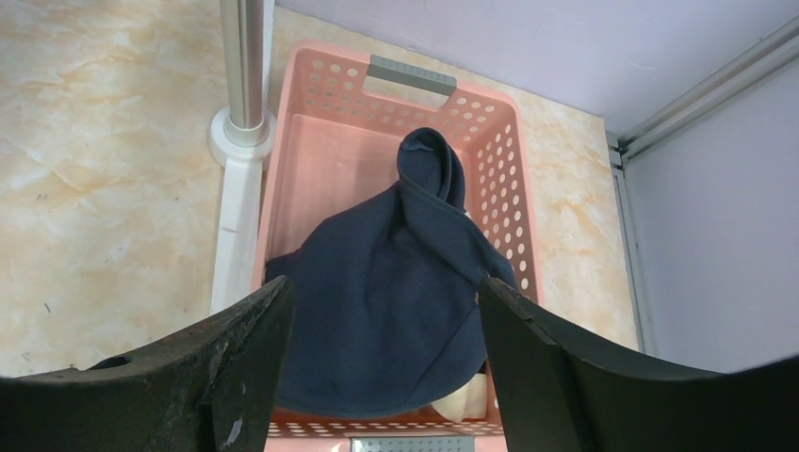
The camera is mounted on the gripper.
Input: Is the plain navy underwear near column 396, row 293 less than 7 cm from where the fingers end?
A. No B. Yes
Output: A
Input: Is the pink basket near column 312, row 141 left or right of the robot hand?
A. left B. right
Output: A
Input: Would the hand remain short of the pink basket near column 312, row 141 following a 50 cm forward move along its axis?
A. Yes B. No
Output: B
